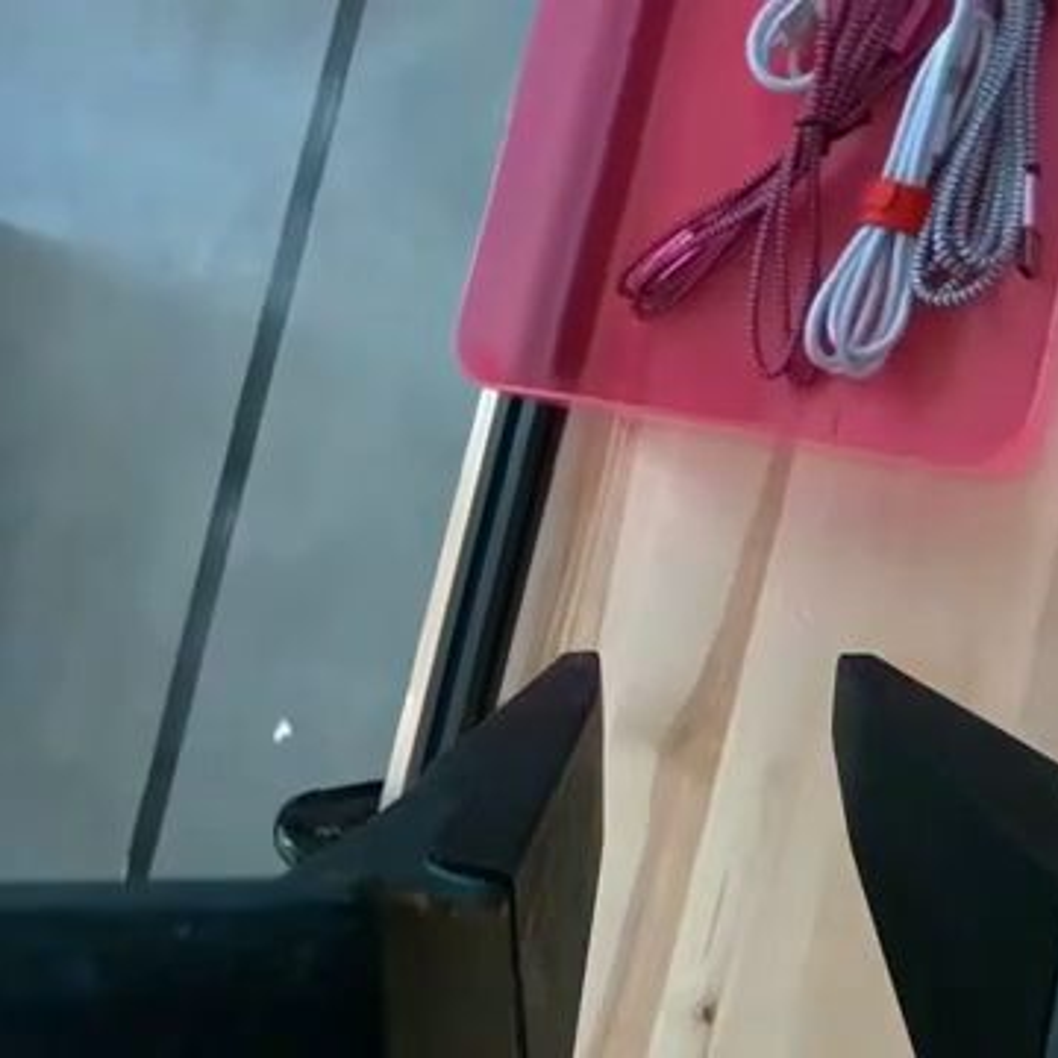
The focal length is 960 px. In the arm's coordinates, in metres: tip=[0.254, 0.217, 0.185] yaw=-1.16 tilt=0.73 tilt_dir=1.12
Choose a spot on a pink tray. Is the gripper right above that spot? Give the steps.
Pink tray: pixel (645, 121)
Spot straight below the gripper: (1029, 706)
Error right in the image ~ -0.121 m
Error up in the image ~ 0.220 m
Image right, in the arm's axes = (cos(yaw), sin(yaw)) = (cos(-1.16), sin(-1.16)) = (0.399, -0.917)
Image up, in the arm's axes = (-sin(yaw), cos(yaw)) = (0.917, 0.399)
Move = error right * image right + error up * image up = -0.121 * (0.399, -0.917) + 0.220 * (0.917, 0.399) = (0.153, 0.199) m
Target = tip + move = (0.254, 0.217) + (0.153, 0.199) = (0.407, 0.416) m
Distance to move = sqrt(0.153**2 + 0.199**2) = 0.251 m
Lined up (within 0.02 m)? 0.251 >= 0.02, so no
